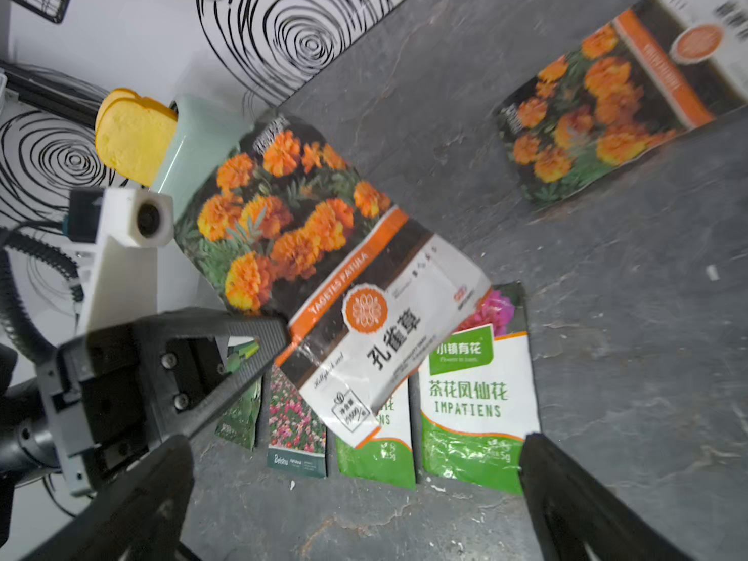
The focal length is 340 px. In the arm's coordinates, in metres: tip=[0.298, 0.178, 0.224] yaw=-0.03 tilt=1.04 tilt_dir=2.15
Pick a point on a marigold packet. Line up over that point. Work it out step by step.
Marigold packet: pixel (724, 37)
Going straight down, the gripper lands at: (570, 408)
Offset right in the image: about 0.126 m
Offset up in the image: about 0.216 m
Image right, in the arm's axes = (cos(yaw), sin(yaw)) = (cos(-0.03), sin(-0.03)) = (1.000, -0.030)
Image up, in the arm's axes = (-sin(yaw), cos(yaw)) = (0.030, 1.000)
Move = offset right * image right + offset up * image up = 0.126 * (1.000, -0.030) + 0.216 * (0.030, 1.000) = (0.132, 0.212) m
Target = tip + move = (0.298, 0.178) + (0.132, 0.212) = (0.430, 0.390) m
Distance to move = sqrt(0.132^2 + 0.212^2) = 0.250 m
Lined up already (within 0.02 m)? 0.250 >= 0.02, so no
